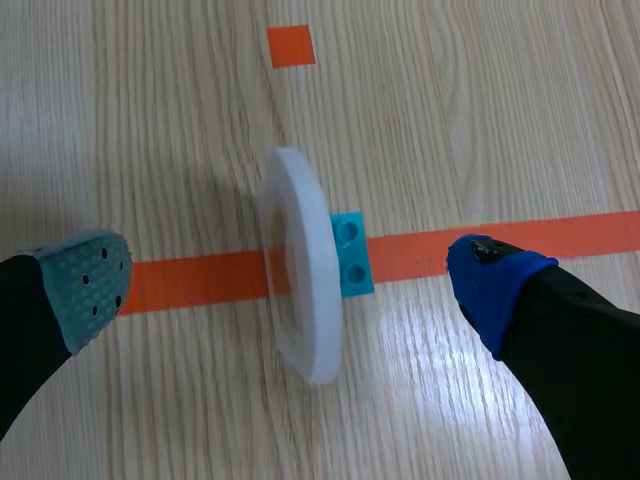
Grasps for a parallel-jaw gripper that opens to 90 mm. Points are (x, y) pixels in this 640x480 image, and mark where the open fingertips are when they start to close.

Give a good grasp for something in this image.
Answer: [[244, 275], [357, 259]]

